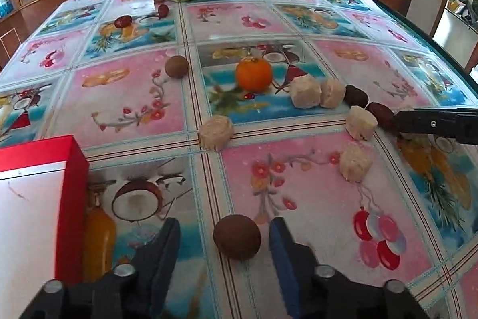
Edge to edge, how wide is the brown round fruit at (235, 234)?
roughly 2.4 centimetres
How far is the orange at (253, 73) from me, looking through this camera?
About 19.1 centimetres from the camera.
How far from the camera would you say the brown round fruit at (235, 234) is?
Roughly 11.7 centimetres.
